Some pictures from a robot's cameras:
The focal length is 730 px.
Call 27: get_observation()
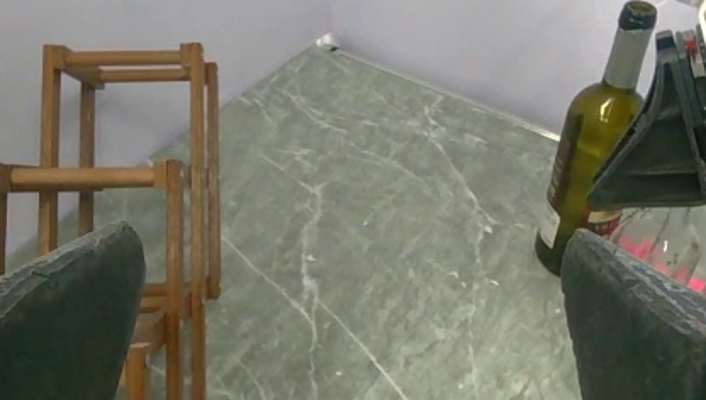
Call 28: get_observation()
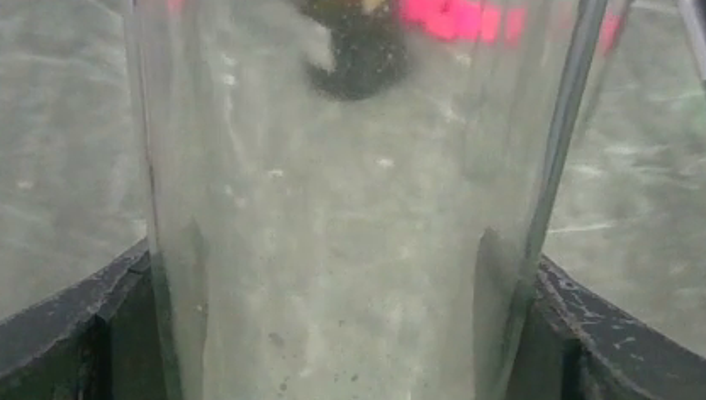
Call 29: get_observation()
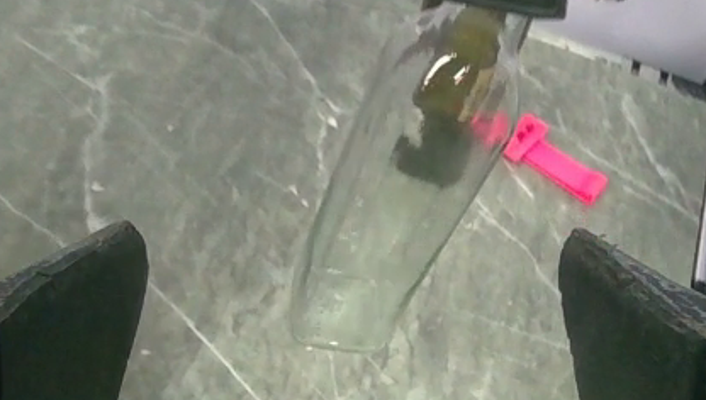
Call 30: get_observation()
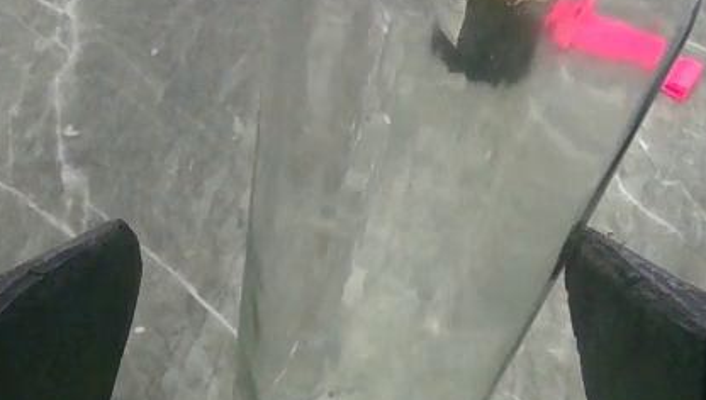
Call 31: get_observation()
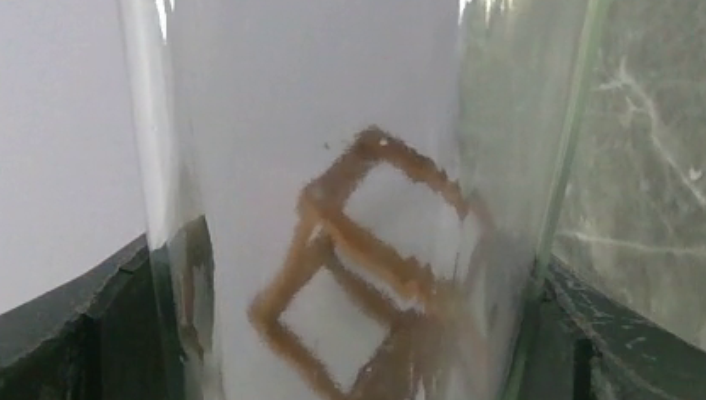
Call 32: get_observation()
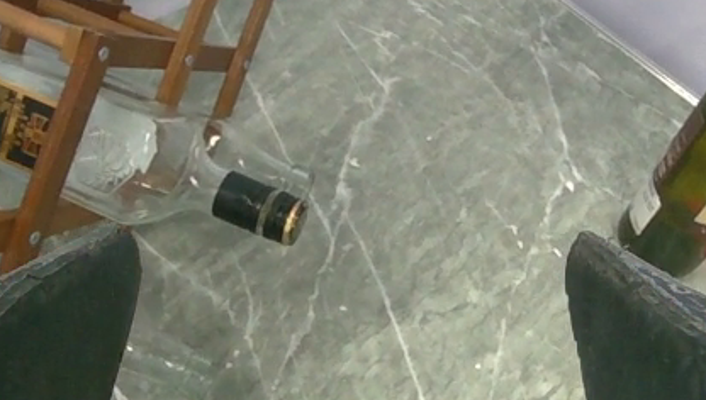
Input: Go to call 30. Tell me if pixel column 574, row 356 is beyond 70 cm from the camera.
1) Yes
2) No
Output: 2
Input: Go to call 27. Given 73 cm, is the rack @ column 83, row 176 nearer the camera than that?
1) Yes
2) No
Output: 1
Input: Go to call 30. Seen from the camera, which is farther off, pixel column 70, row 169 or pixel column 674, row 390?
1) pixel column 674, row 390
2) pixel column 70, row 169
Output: 2
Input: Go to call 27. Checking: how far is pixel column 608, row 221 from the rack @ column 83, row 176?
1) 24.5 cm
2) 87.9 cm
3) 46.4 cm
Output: 3
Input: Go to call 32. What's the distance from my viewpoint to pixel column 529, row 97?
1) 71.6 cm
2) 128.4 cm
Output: 1
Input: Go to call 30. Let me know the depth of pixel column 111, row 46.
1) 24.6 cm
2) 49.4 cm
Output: 2
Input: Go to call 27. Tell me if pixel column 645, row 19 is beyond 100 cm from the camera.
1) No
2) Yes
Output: 1
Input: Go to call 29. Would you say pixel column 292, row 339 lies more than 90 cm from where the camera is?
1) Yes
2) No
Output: 2
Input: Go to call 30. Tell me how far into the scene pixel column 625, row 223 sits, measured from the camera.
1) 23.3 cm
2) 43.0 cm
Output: 2
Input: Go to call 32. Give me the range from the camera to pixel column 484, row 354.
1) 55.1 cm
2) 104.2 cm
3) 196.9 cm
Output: 1
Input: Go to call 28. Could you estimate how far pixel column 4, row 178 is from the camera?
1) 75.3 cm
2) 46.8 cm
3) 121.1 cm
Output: 2
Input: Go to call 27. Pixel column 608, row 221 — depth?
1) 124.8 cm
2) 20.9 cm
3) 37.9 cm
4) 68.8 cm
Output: 4
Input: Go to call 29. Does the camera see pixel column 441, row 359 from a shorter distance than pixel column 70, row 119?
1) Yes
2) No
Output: 1
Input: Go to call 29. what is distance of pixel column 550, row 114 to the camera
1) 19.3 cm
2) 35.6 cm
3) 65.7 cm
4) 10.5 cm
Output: 3
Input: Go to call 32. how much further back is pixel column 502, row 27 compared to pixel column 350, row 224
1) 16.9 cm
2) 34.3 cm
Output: 1
